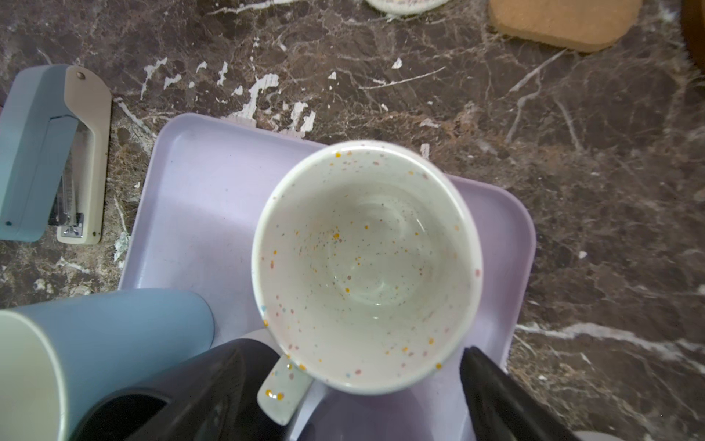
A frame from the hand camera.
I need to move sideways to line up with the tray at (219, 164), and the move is 4.4 inches to the left.
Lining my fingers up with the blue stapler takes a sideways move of 9.8 inches to the left.
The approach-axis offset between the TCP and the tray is 6.1 inches.
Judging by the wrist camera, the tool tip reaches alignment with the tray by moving up.
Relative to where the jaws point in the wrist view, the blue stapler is 2.6 inches up.
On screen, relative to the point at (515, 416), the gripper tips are higher.
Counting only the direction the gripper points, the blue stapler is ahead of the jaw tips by 6.6 inches.
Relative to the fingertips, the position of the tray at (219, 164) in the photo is higher.
